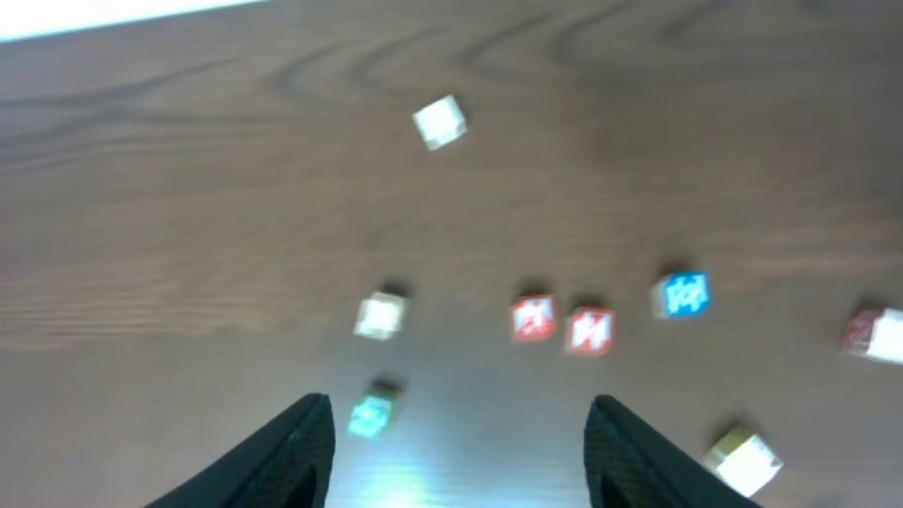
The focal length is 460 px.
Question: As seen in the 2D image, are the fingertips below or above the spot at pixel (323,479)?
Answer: Above.

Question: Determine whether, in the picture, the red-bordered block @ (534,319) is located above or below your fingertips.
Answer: Above.

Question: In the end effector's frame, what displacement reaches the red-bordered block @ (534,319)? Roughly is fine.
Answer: 7 centimetres to the right, 15 centimetres down, 26 centimetres forward.

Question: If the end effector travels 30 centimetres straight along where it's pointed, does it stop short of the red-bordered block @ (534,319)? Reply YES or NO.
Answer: NO.

